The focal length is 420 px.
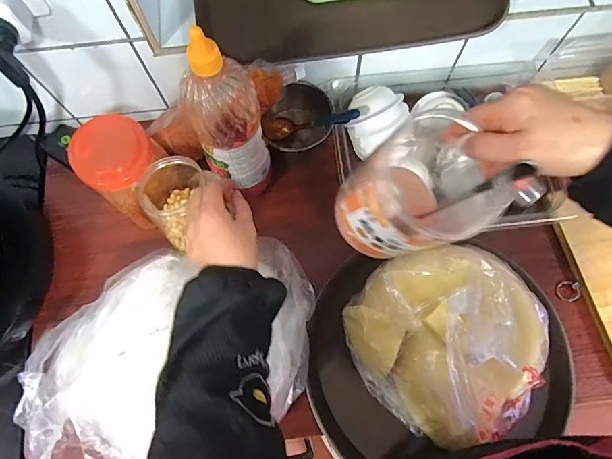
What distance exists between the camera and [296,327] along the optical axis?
530 millimetres

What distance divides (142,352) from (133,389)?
44 millimetres

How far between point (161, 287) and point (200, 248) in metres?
0.163

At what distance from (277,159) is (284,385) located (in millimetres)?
327

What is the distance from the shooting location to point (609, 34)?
1.997 ft

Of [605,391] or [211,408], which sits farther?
[605,391]

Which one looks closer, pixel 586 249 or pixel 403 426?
pixel 403 426

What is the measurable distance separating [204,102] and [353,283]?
30.3 centimetres

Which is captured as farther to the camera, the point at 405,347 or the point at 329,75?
the point at 329,75

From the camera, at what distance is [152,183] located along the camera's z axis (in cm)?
55.3

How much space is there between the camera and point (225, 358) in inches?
13.34

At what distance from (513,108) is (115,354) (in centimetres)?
49.6

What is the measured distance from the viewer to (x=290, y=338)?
0.519m

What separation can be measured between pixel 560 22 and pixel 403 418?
599 millimetres

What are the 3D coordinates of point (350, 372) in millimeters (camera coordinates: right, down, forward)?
(60, 193, 558)

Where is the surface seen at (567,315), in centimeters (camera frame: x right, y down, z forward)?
(37.2, 12.2, 59.1)

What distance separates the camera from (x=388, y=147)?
315 mm

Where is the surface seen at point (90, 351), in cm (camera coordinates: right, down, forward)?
(-25.6, 14.4, 49.3)

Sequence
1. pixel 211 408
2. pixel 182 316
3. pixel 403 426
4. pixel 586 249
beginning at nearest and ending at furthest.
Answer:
pixel 211 408 → pixel 182 316 → pixel 403 426 → pixel 586 249

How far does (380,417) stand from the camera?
543 mm

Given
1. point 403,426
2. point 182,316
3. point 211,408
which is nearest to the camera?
point 211,408

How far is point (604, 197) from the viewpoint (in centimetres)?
28.6

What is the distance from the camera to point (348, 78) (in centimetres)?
64.6
